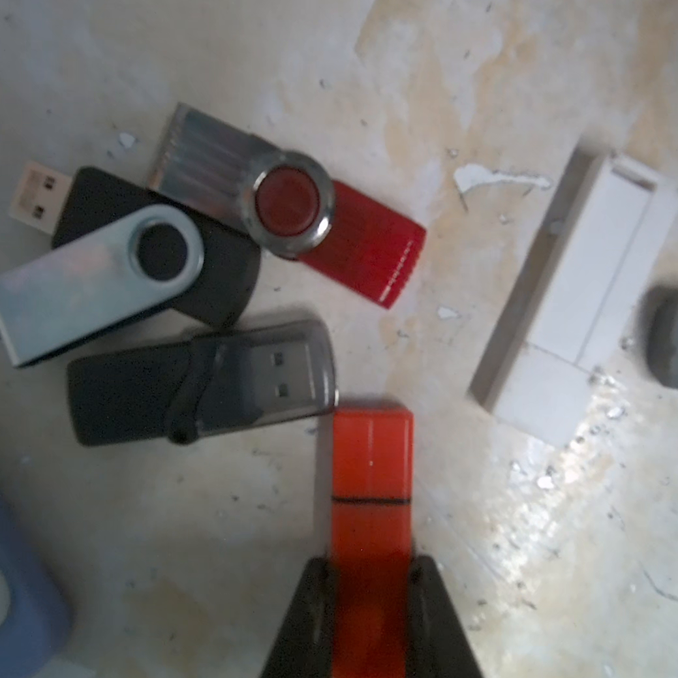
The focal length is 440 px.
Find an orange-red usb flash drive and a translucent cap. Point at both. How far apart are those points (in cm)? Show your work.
Orange-red usb flash drive: pixel (372, 472), depth ≈ 8.6 cm
Translucent cap: pixel (205, 384), depth ≈ 8.2 cm
Gap in the image plane ≈ 3.5 cm
Depth gap = 8.6 − 8.2 = 0.4 cm
Straight-line distance = √(gap in the image plane² + depth gap²) = √(3.5² + 0.4²) = 3.5 cm
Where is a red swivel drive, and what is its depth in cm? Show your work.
Position in the image: (346, 241)
Edges: (162, 140), (414, 266)
Apparent size = √((414 − 162)² + (266 − 140)²) = 282 px
Physical size ≈ 5.3 cm
Distance from the camera = focal length × physical size ÷ apparent size = 440 × 5.3 ÷ 282 = 8.3 cm
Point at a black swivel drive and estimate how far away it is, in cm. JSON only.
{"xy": [94, 277], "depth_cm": 8.0}
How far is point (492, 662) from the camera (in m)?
0.093
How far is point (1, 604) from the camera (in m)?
0.088
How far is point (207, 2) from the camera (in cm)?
8.7
